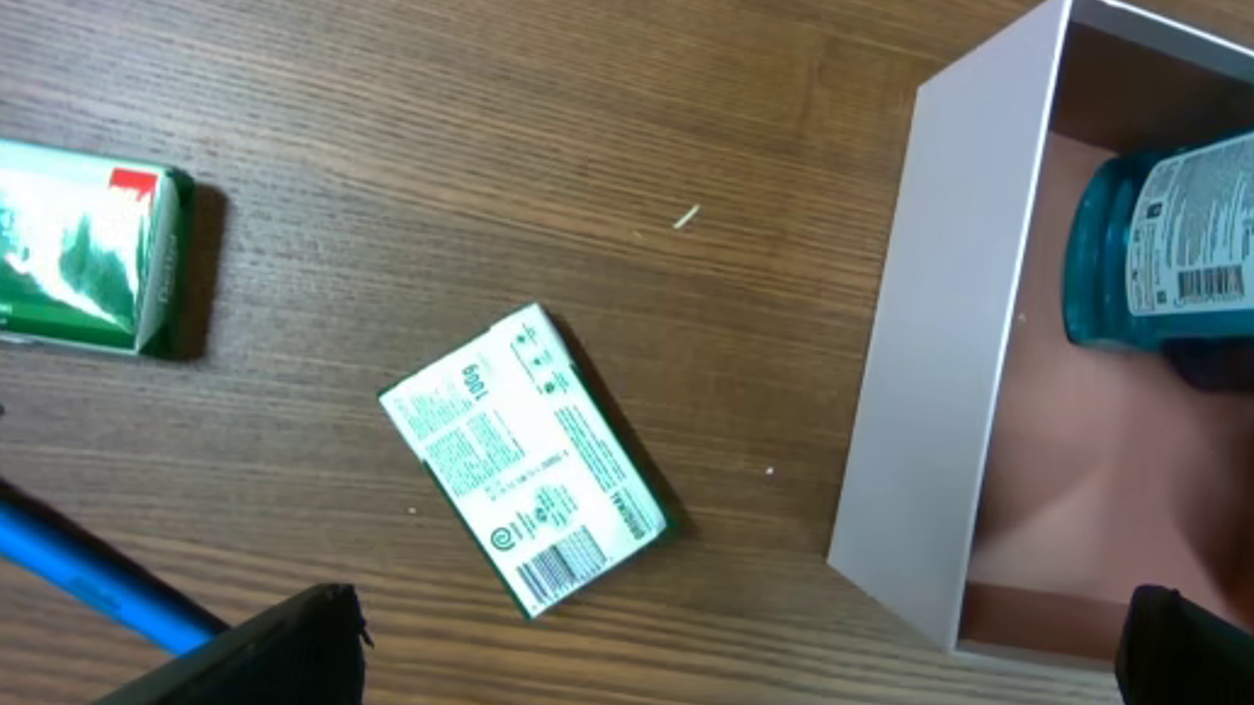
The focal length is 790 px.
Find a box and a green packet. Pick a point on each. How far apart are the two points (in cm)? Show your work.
Box: pixel (1060, 477), depth: about 32.3 cm
Green packet: pixel (76, 217), depth: about 21.8 cm
Difference across the image: about 32.9 cm
Depth difference = 32.3 - 21.8 = 10.5 cm
Distance = sqrt(difference across the image^2 + depth difference^2) = sqrt(32.9^2 + 10.5^2) = 34.5 cm
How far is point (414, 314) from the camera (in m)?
0.265
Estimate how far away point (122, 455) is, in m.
0.244
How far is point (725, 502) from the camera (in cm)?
29.0
